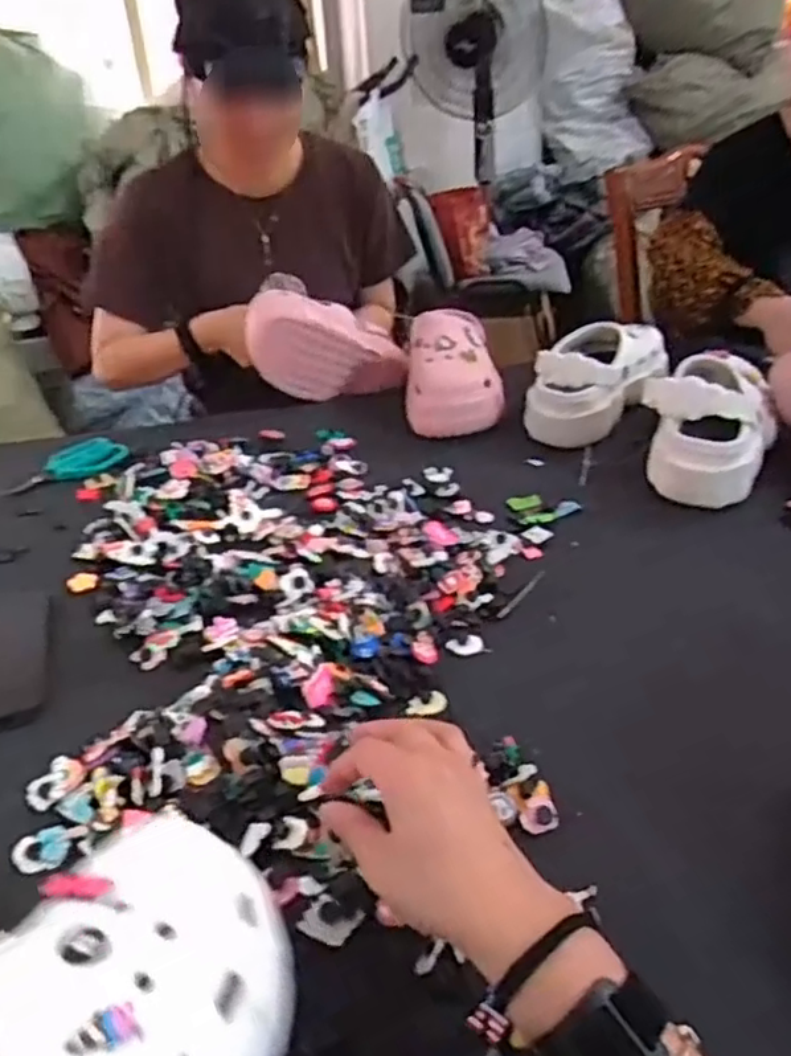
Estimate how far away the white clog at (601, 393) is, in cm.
95.3
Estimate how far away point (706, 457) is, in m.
0.794
